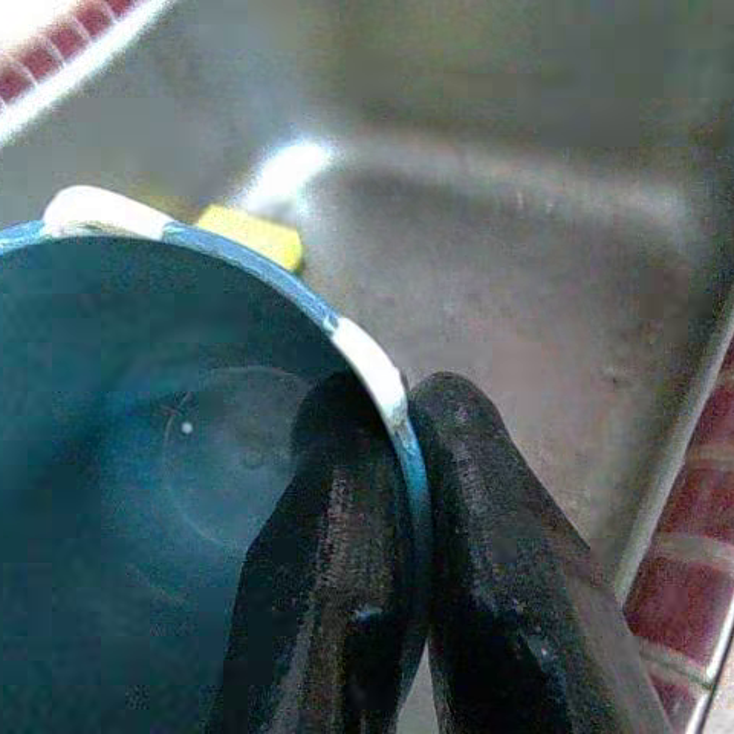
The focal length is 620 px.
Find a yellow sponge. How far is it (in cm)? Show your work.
Position in the image: (276, 240)
Opposite edges: (207, 209), (302, 255)
Span in pixels = sqrt((302 - 207)^2 + (255 - 209)^2) = 106 px
Physical span ≈ 7.0 cm
Distance from the camera = focal length * physical span / span in pixels = 620 * 7.0 / 106 = 40.9 cm
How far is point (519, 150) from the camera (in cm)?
37.7
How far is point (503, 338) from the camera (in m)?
0.332
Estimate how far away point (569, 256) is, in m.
0.348
